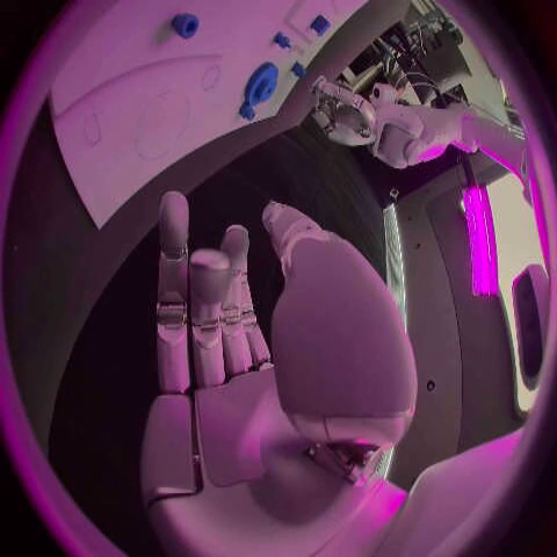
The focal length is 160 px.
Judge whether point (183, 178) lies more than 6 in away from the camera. yes
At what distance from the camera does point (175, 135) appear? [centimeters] The depth is 12.6 cm.
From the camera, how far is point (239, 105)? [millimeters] I'd estimate 175 mm.
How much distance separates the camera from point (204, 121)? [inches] 5.9 in from the camera.
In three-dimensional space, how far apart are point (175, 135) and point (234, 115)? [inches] ~4.3 in
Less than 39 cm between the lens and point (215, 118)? yes
